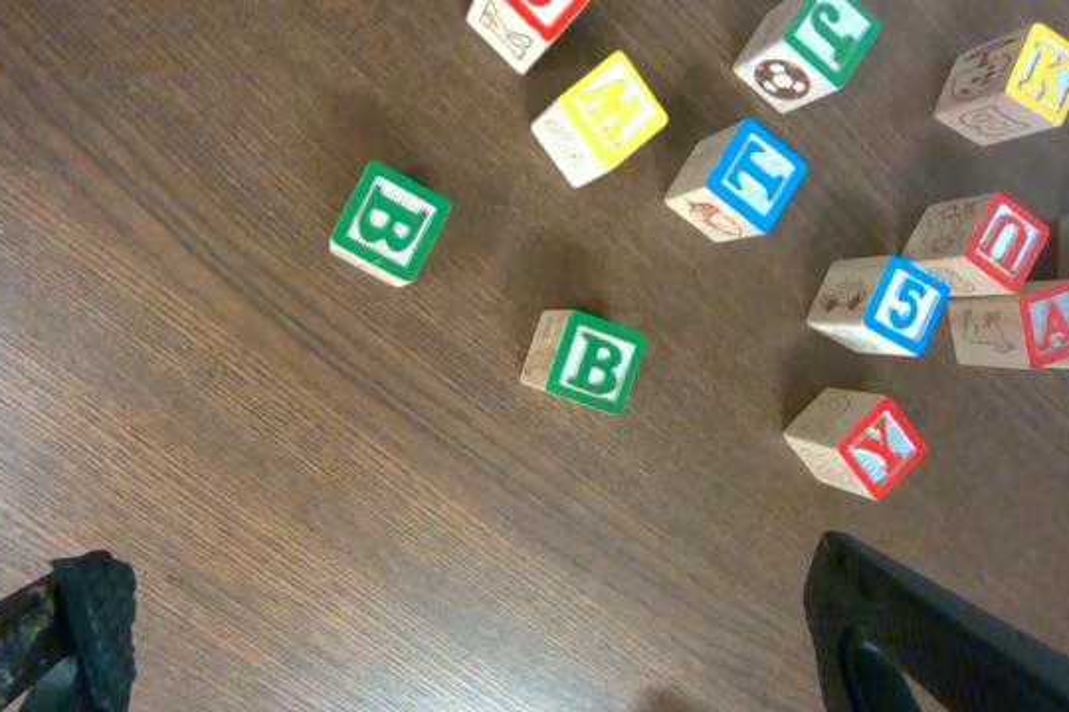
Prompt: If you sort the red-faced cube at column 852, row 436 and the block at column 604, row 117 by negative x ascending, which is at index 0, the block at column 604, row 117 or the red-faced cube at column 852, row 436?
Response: The red-faced cube.

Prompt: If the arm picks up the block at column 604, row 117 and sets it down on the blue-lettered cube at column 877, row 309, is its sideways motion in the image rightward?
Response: Yes.

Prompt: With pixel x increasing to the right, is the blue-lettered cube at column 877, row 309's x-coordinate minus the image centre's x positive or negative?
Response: Positive.

